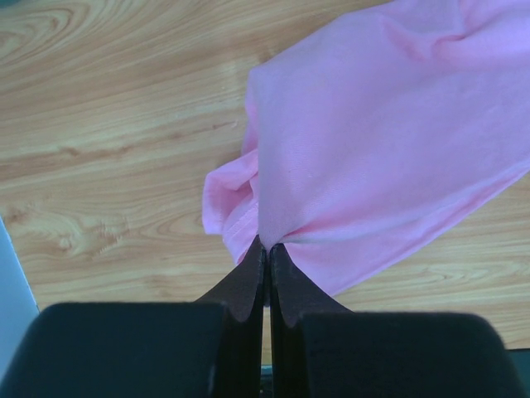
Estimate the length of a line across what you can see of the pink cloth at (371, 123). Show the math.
Actual span ≈ 19.3 cm
Opposite edges: (317, 31), (438, 235)
Apparent span = √((438 - 317)² + (235 - 31)²) = 237 px
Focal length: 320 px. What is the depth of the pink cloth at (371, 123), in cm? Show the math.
Depth = focal length · actual span / apparent span = 320 · 19.3 / 237 = 26.1 cm
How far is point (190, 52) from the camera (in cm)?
27.2
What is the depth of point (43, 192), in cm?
33.1
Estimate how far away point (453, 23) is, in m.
0.227
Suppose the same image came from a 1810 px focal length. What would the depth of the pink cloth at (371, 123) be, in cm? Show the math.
Depth = focal length · actual span / apparent span = 1810 · 19.3 / 237 = 147.4 cm
